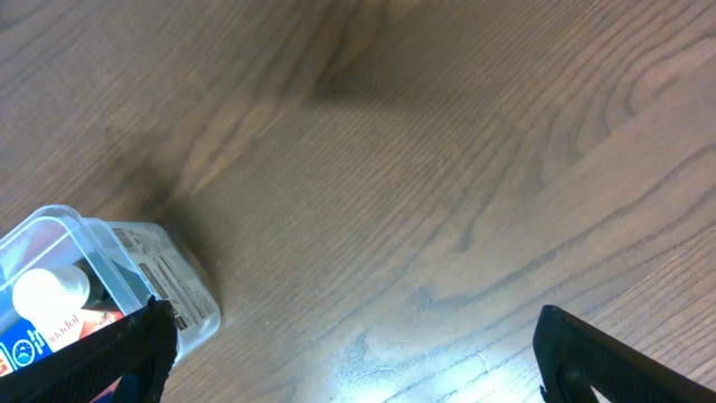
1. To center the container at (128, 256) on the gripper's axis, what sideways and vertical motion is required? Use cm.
left: 15 centimetres / down: 6 centimetres
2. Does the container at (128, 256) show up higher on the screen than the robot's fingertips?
yes
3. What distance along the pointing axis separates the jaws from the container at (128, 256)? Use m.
about 0.13 metres
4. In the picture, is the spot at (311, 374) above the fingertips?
no
